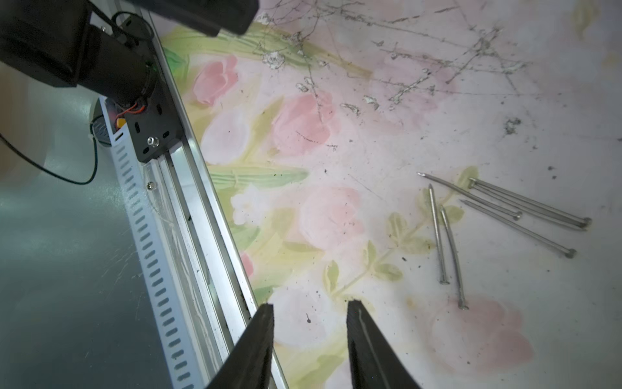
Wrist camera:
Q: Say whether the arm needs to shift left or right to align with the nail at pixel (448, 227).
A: right
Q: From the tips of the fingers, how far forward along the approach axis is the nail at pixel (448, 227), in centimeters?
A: approximately 8.4 cm
